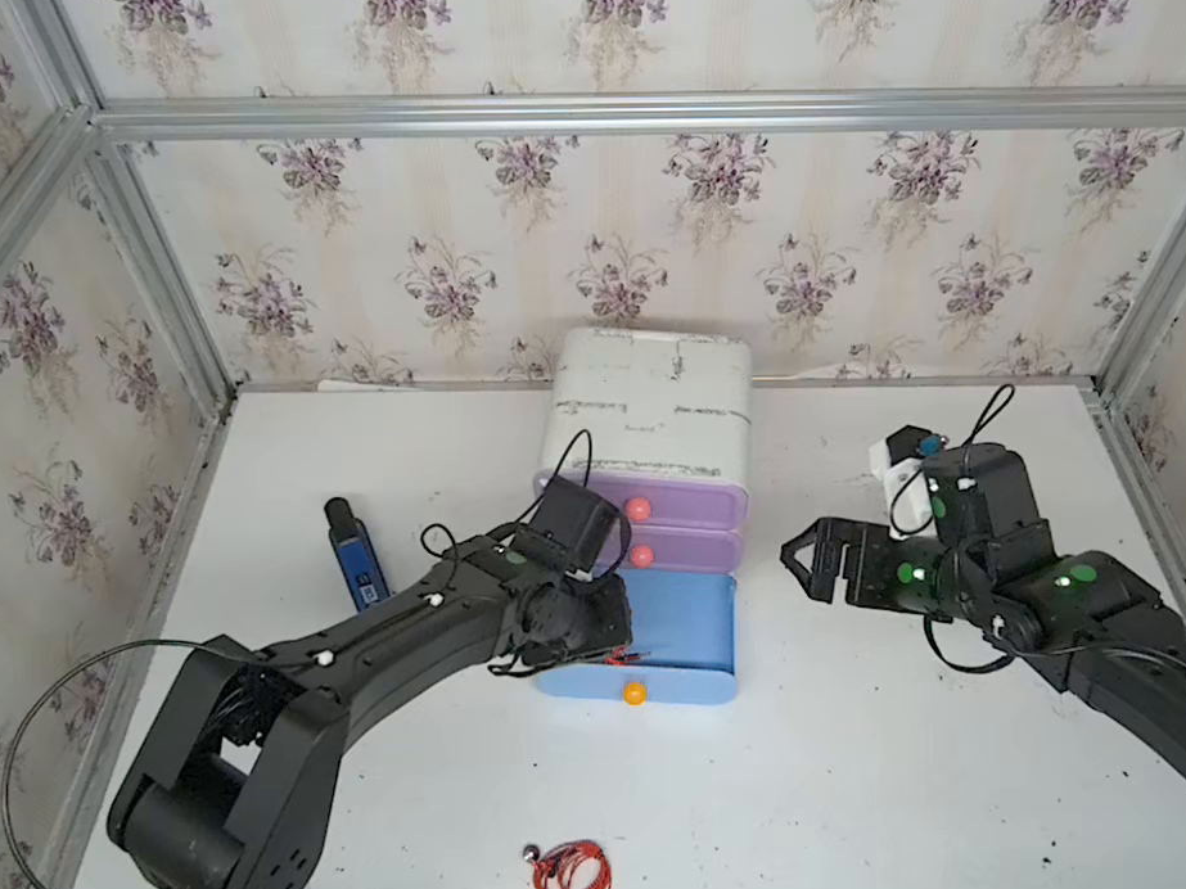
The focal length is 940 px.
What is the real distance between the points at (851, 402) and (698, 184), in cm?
37.2
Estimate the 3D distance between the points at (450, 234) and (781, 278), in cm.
40.5
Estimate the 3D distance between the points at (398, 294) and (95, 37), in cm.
39.7
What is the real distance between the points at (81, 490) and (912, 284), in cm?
97.6
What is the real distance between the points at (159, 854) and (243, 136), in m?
0.790
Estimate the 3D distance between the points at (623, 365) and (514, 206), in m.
0.278
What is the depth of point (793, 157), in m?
1.044
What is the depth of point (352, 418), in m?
1.246
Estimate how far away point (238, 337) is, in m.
1.200
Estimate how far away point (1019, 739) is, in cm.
92.5
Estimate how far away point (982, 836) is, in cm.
86.3
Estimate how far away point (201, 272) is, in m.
1.122
